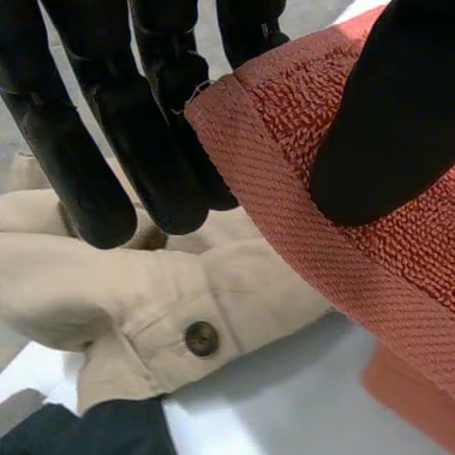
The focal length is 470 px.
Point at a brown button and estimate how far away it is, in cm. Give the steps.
Position in the image: (201, 336)
Endpoints: (189, 326), (214, 352)
Size in the image = sqrt((214 - 189)**2 + (352 - 326)**2) = 36 px
Physical size ~ 1.8 cm
Depth = focal length * physical size / size in the image = 470 * 1.8 / 36 = 23.5 cm
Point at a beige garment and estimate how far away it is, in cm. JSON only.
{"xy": [120, 306], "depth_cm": 26.2}
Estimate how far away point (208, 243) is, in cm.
30.7
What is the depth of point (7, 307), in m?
0.32
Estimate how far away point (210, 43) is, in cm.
58.2
